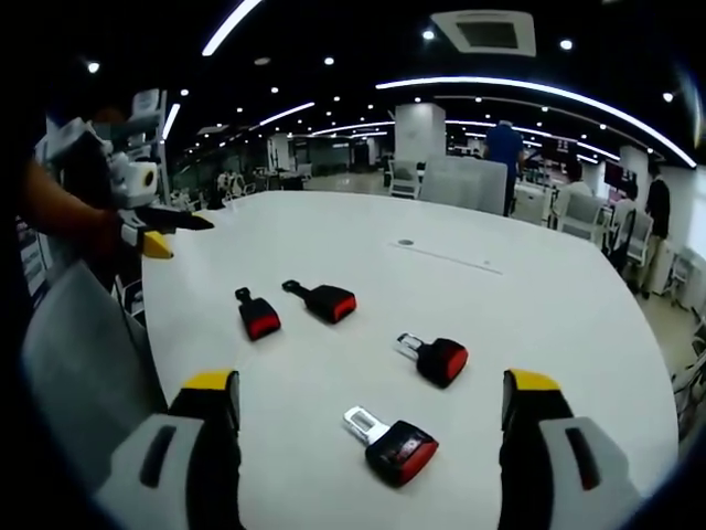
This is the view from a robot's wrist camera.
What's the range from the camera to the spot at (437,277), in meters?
about 0.435 meters
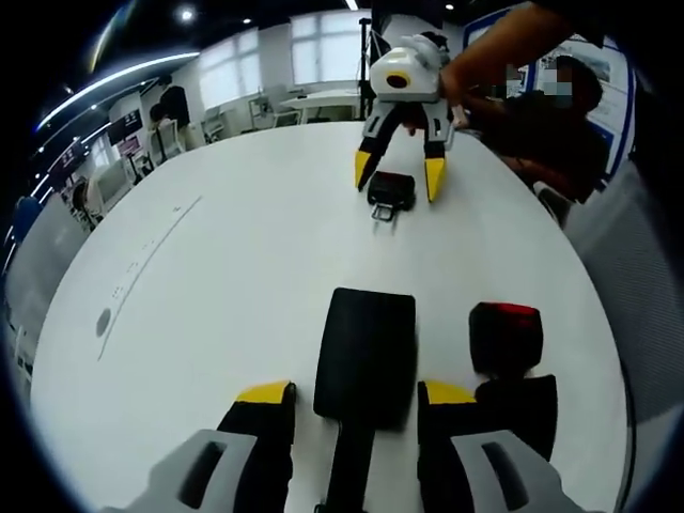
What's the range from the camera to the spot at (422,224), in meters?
about 0.220 meters
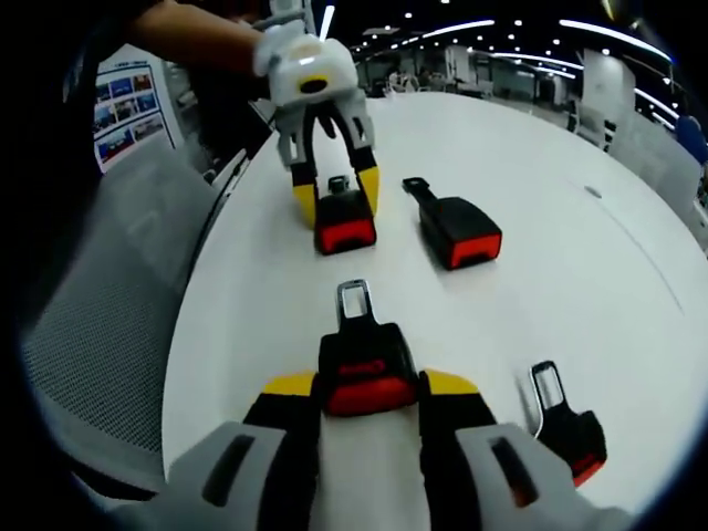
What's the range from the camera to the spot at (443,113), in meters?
about 0.611 meters
